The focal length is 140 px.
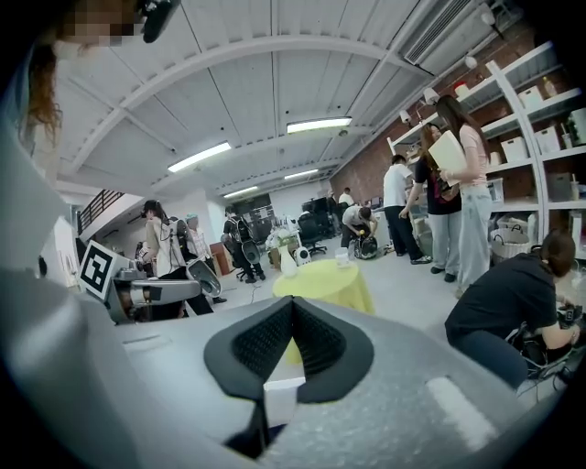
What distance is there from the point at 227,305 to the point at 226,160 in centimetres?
313.1

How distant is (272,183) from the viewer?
4697mm

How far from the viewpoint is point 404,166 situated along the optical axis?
1468 mm

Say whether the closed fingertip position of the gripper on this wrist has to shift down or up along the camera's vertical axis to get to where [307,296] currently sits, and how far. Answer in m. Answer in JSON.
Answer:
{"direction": "down", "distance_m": 0.222}

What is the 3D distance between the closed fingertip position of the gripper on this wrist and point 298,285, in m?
0.627

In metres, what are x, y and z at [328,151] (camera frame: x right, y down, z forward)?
(1.091, -2.494, 3.942)

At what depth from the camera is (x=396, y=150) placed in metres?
2.334

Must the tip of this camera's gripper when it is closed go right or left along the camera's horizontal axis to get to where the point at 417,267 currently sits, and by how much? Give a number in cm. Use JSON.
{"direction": "right", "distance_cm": 161.5}

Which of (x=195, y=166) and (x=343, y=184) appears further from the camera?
(x=343, y=184)

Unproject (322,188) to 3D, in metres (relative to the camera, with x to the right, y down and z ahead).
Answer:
(1.121, -1.641, 5.121)

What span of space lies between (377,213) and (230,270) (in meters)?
4.199

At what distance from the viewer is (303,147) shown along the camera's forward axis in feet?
11.211

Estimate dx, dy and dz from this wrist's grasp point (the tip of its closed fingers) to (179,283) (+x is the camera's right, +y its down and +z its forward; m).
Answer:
(-0.153, 0.021, 0.050)

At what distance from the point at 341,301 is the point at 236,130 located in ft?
9.453

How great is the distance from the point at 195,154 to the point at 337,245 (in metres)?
3.738

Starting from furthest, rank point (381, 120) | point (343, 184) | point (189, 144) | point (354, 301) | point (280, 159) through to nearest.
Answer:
point (343, 184) > point (280, 159) > point (381, 120) > point (189, 144) > point (354, 301)

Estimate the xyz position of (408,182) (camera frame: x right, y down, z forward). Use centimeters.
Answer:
(158.7, -66.6, 153.1)

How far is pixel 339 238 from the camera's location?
14.528 feet

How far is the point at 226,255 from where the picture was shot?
3.965 metres

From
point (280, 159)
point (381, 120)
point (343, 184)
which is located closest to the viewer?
point (381, 120)

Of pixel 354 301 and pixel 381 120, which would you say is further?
pixel 381 120

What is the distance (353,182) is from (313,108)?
3.013 m

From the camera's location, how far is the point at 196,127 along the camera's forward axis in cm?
162.9

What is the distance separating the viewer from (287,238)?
81.7 centimetres

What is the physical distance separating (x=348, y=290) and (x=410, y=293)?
3.720ft

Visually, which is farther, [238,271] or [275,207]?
[275,207]

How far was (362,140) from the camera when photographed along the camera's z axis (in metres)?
3.163
